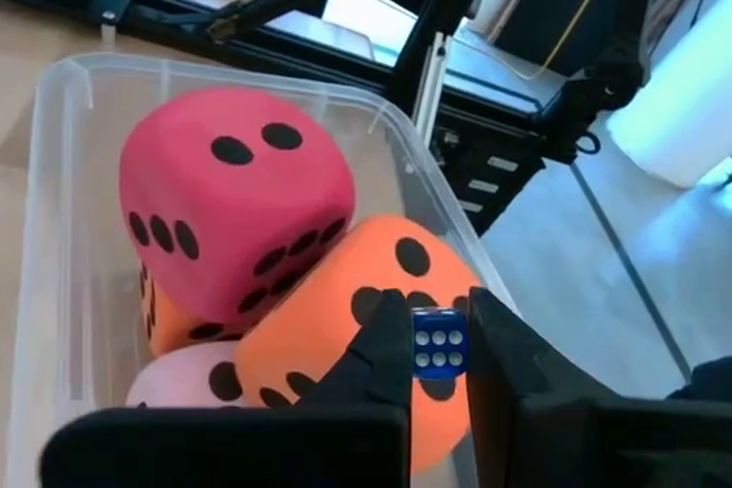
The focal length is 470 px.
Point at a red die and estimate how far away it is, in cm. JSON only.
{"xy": [236, 190], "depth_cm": 18.0}
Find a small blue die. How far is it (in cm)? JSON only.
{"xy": [441, 343], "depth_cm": 9.0}
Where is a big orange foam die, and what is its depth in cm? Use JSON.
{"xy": [390, 255], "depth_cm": 18.3}
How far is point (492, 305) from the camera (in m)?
0.093
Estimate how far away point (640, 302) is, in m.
1.923
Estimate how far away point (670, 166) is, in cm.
275.5
